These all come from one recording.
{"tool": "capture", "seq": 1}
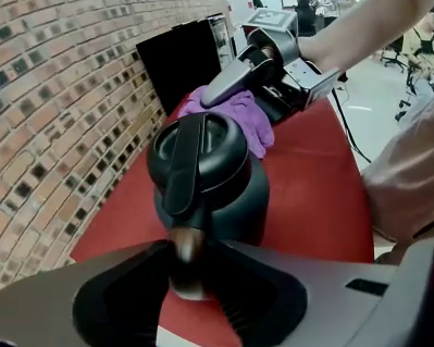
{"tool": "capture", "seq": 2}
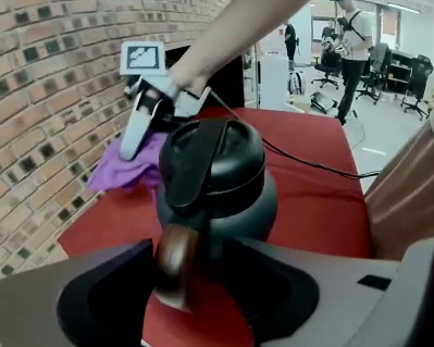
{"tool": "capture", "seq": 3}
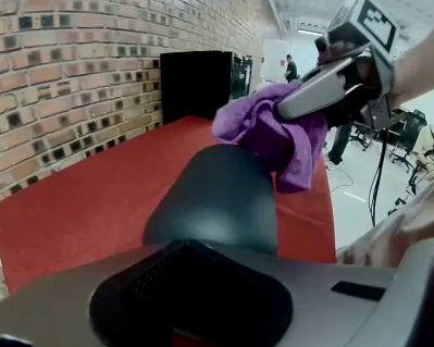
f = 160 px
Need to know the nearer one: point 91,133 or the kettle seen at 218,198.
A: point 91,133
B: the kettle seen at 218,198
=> B
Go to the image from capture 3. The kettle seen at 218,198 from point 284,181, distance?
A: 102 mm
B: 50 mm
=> A
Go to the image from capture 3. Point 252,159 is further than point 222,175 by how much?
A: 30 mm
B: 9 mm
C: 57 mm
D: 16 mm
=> A
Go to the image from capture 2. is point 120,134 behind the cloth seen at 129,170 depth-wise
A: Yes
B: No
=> A
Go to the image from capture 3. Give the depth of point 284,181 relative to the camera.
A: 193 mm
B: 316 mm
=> A
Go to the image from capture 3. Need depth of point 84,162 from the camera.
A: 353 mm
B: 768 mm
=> A
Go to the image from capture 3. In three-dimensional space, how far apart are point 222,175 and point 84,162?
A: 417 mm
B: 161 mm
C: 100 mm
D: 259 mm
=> A
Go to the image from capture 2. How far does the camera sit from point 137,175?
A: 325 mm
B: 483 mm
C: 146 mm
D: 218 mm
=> D
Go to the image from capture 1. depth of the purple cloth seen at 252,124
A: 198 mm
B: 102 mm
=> A
